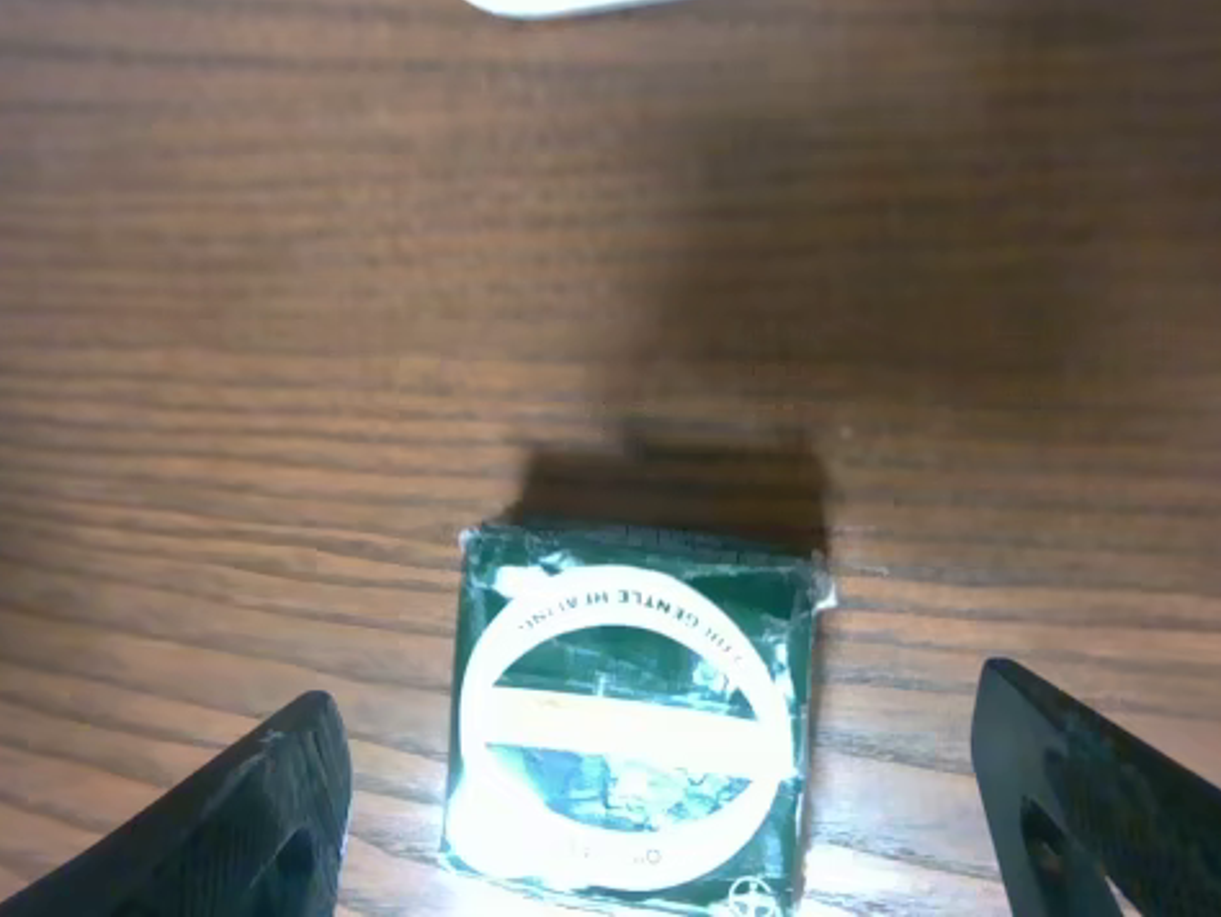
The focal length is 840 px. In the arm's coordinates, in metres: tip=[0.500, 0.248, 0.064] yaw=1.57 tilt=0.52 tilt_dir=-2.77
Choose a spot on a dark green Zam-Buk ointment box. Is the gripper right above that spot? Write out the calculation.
Dark green Zam-Buk ointment box: pixel (632, 686)
Where the gripper would land: (683, 691)
Gap right in the picture ≈ -0.008 m
Gap up in the picture ≈ 0.001 m
Picture right, in the arm's axes = (cos(yaw), sin(yaw)) = (cos(1.57), sin(1.57)) = (0.001, 1.000)
Picture up, in the arm's axes = (-sin(yaw), cos(yaw)) = (-1.000, 0.001)
Move = gap right * picture right + gap up * picture up = -0.008 * (0.001, 1.000) + 0.001 * (-1.000, 0.001) = (-0.001, -0.008) m
Goal = tip + move = (0.500, 0.248) + (-0.001, -0.008) = (0.499, 0.240) m
Distance to move = sqrt((-0.001)^2 + (-0.008)^2) = 0.008 m
Lined up (within 0.02 m)? 0.008 < 0.02, so yes
